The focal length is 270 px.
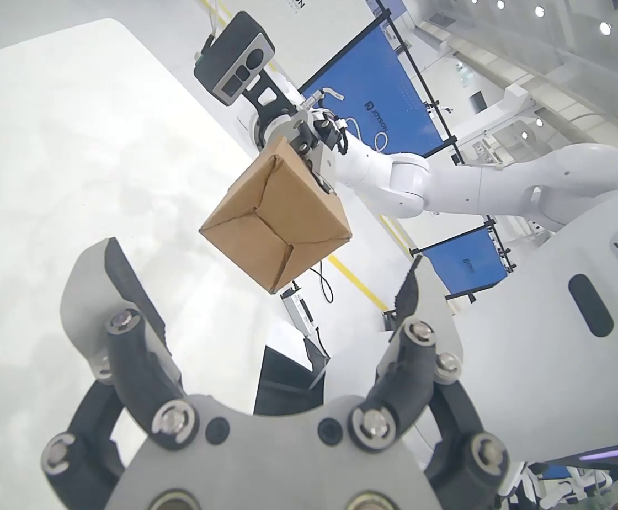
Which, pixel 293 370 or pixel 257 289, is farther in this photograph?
pixel 293 370

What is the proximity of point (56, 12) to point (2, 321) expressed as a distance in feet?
5.307

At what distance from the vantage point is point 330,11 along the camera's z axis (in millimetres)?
2210

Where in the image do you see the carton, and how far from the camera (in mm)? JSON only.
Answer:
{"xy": [276, 218], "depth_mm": 187}

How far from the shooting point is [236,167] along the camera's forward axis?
62.6cm

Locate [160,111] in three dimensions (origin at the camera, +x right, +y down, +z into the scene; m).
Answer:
(-0.296, -0.289, 0.482)

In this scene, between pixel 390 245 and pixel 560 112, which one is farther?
pixel 560 112

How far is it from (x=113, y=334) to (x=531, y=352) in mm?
399

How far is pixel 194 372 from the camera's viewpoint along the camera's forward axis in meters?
0.364

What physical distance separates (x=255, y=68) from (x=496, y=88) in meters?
6.871

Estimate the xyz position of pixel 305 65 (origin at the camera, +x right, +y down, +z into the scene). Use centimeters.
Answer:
(-2.7, -190.4, 255.9)

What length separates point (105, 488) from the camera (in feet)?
0.168

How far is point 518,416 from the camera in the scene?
1.037ft

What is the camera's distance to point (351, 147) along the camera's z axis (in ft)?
1.376

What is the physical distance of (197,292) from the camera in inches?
16.33

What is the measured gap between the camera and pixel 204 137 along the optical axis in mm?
565

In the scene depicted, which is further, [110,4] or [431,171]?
[110,4]

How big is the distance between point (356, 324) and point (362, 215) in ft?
4.915
